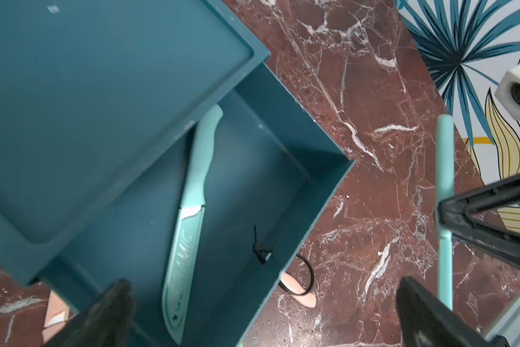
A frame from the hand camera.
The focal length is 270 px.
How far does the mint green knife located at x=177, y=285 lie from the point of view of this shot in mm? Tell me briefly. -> Roughly 193 mm.
